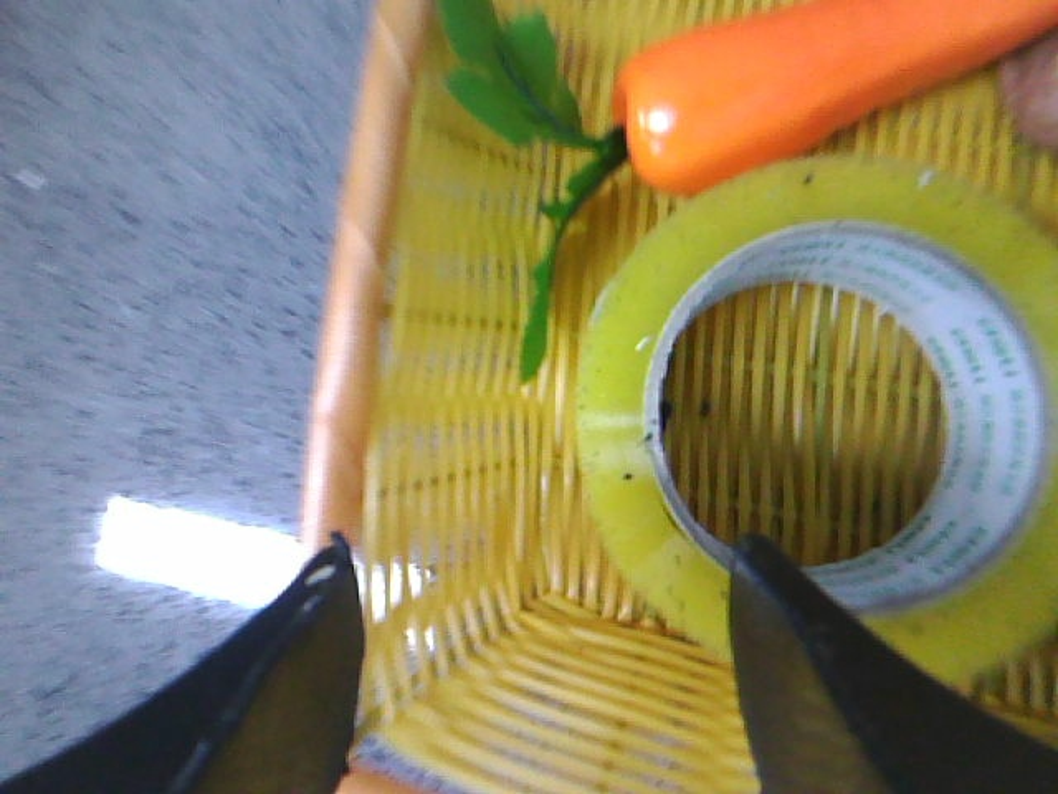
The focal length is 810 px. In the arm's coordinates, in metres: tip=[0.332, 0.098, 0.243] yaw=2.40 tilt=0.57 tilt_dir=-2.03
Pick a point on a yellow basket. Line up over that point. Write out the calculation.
Yellow basket: at (523, 674)
Spot straight below the gripper: (607, 566)
Offset right in the picture ≈ -0.019 m
Offset up in the picture ≈ -0.024 m
Picture right, in the arm's axes = (cos(yaw), sin(yaw)) = (cos(2.40), sin(2.40)) = (-0.737, 0.675)
Picture up, in the arm's axes = (-sin(yaw), cos(yaw)) = (-0.675, -0.737)
Move = offset right · picture right + offset up · picture up = -0.019 · (-0.737, 0.675) + (-0.024) · (-0.675, -0.737) = (0.030, 0.005) m
New position = tip + move = (0.332, 0.098) + (0.030, 0.005) = (0.362, 0.103) m
Length of the move = √(0.030² + 0.005²) = 0.030 m
Lined up to begin with (within 0.02 m)? 0.030 ≥ 0.02, so no
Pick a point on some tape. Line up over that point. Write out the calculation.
Tape: at (961, 591)
Spot straight below the gripper: (607, 566)
Offset right in the picture ≈ 0.078 m
Offset up in the picture ≈ -0.006 m
Picture right, in the arm's axes = (cos(yaw), sin(yaw)) = (cos(2.40), sin(2.40)) = (-0.737, 0.675)
Picture up, in the arm's axes = (-sin(yaw), cos(yaw)) = (-0.675, -0.737)
Move = offset right · picture right + offset up · picture up = 0.078 · (-0.737, 0.675) + (-0.006) · (-0.675, -0.737) = (-0.053, 0.057) m
New position = tip + move = (0.332, 0.098) + (-0.053, 0.057) = (0.279, 0.155) m
Length of the move = √((-0.053)² + 0.057²) = 0.078 m
Lined up to begin with (within 0.02 m)? 0.078 ≥ 0.02, so no
